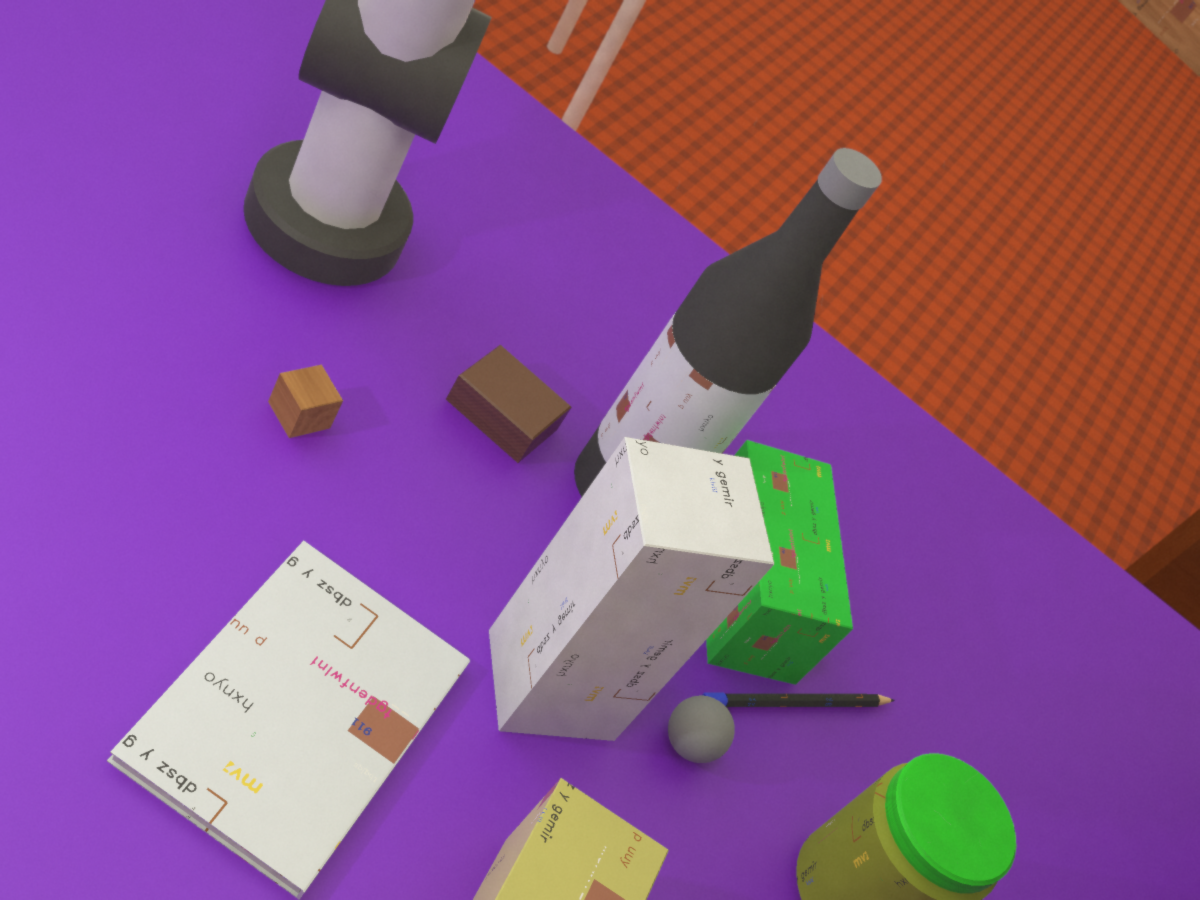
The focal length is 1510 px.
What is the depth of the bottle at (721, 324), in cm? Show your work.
Real span ≈ 7.4 cm
Opposite edges: (684, 299), (787, 369)
Apparent span = √((787 − 684)² + (369 − 299)²) = 125 px
Depth = focal length × real span ÷ apparent span = 1510 × 7.4 ÷ 125 = 89.4 cm
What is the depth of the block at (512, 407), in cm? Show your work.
Real span ≈ 6.9 cm
Opposite edges: (468, 368), (547, 437)
Apparent span = √((547 − 468)² + (437 − 368)²) = 105 px
Depth = focal length × real span ÷ apparent span = 1510 × 6.9 ÷ 105 = 99.2 cm
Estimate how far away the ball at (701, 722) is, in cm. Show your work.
Real span ≈ 3.8 cm
Opposite edges: (701, 696), (701, 762)
Apparent span = 762 − 696 = 66 px
Depth = focal length × real span ÷ apparent span = 1510 × 3.8 ÷ 66 = 86.9 cm
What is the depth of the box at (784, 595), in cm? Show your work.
Real span ≈ 14.8 cm
Opposite edges: (772, 678), (806, 457)
Apparent span = √((806 − 772)² + (678 − 457)²) = 224 px
Depth = focal length × real span ÷ apparent span = 1510 × 14.8 ÷ 224 = 99.8 cm
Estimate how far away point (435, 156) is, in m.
1.157
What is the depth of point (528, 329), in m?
1.084
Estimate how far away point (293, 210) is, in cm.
100.6
